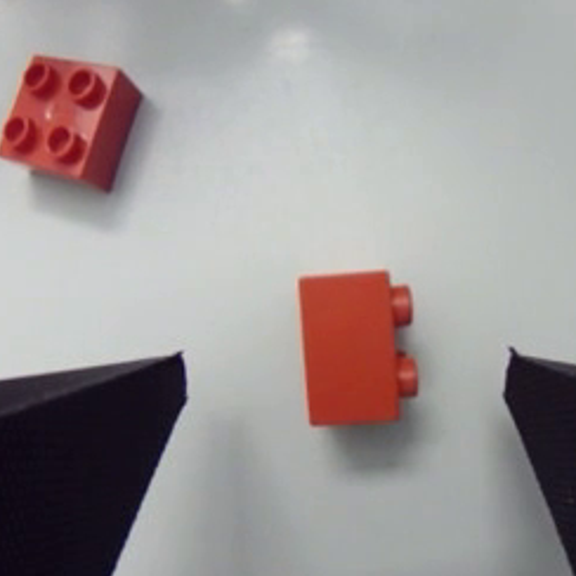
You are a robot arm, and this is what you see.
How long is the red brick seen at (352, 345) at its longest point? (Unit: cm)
Around 3.2 centimetres, longest side.

